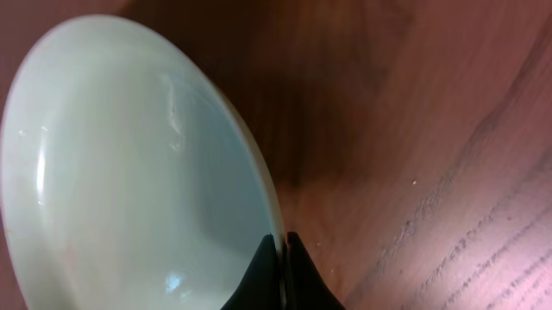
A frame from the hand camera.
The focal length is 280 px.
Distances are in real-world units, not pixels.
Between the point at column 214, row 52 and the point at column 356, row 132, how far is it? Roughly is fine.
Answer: It comes to 10 cm.
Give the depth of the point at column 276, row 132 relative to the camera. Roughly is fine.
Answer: I'd estimate 17 cm.
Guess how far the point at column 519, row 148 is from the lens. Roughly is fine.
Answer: Approximately 13 cm.
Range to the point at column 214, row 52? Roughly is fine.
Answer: Its depth is about 18 cm.
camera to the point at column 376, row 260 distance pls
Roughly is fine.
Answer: That's 16 cm.
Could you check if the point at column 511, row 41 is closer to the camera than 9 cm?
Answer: no
